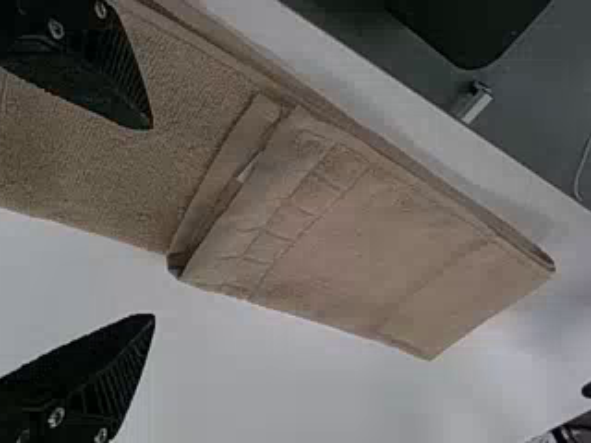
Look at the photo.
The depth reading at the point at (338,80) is 0.255 m.
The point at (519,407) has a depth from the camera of 0.673 m.
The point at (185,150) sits 0.262 m from the camera.
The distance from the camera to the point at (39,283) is 0.334 m.
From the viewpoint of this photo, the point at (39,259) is 0.317 m away.
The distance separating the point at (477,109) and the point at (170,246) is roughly 1.053 m.
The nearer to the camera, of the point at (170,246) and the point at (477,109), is the point at (170,246).
